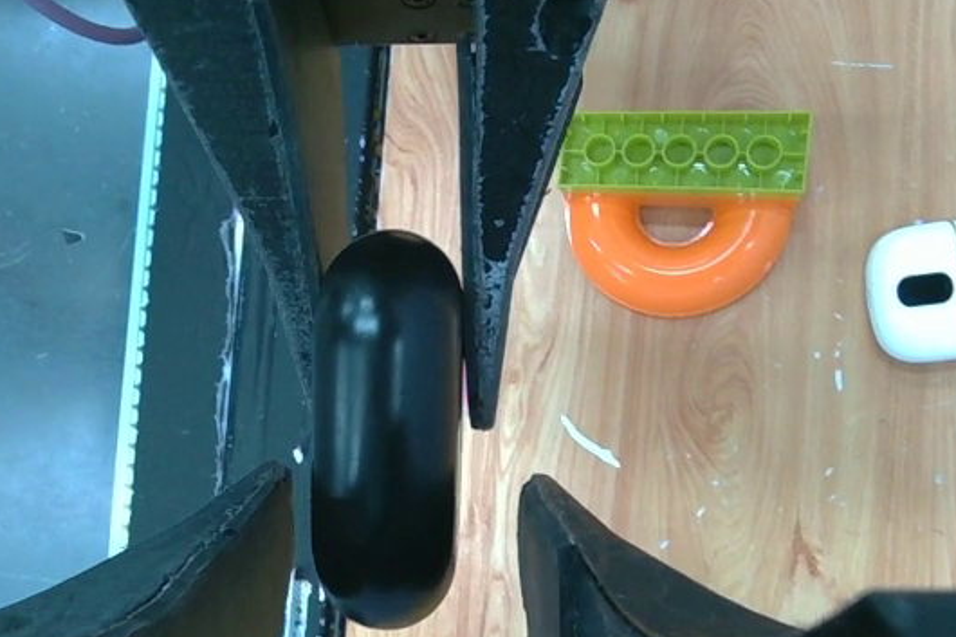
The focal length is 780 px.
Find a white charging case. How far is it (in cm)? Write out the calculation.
Pixel: (933, 264)
Opposite edges: (936, 221), (936, 361)
Apparent size = 361 − 221 = 140 px
Real size ≈ 5.4 cm
Depth = focal length × real size ÷ apparent size = 780 × 5.4 ÷ 140 = 30.1 cm
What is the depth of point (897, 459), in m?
0.315
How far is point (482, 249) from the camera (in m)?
0.123
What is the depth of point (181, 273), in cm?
41.1
